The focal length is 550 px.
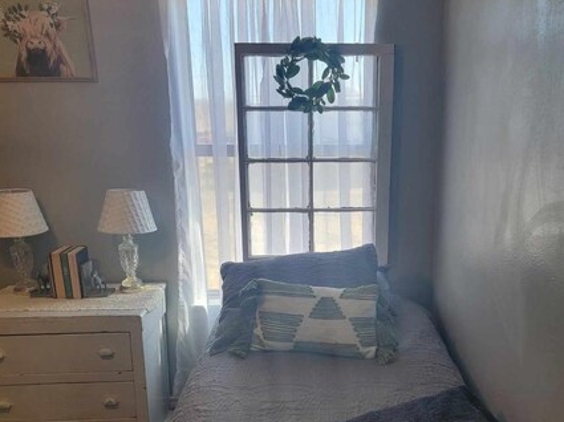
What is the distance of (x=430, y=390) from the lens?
170 centimetres

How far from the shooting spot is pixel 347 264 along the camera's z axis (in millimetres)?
2350

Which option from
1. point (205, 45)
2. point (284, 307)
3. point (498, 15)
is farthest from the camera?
point (205, 45)

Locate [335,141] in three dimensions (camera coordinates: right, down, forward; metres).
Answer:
(0.25, -0.33, 2.61)

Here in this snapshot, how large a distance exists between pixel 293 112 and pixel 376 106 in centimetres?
38

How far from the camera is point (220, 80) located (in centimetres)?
258

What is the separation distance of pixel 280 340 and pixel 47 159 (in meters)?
1.48

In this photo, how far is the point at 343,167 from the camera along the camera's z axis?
104 inches

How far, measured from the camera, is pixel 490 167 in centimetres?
173

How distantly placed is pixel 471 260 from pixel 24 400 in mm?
1920

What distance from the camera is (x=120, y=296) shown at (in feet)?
8.26

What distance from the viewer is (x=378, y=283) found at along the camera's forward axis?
239 centimetres

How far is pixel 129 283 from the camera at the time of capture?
8.60 ft

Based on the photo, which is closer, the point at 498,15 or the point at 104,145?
the point at 498,15

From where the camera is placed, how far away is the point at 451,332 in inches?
87.3

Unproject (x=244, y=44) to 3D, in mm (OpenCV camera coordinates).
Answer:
(-157, -727, 2492)

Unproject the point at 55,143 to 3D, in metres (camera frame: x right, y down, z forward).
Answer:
(-1.05, -0.31, 2.70)

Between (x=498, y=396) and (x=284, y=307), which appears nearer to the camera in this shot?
(x=498, y=396)

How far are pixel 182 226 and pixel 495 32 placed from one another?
5.34 ft

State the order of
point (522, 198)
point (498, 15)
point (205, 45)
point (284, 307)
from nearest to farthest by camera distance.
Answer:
point (522, 198) < point (498, 15) < point (284, 307) < point (205, 45)

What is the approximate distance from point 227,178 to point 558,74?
5.56 ft

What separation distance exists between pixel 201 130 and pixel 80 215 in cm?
72

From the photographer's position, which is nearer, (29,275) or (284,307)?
(284,307)
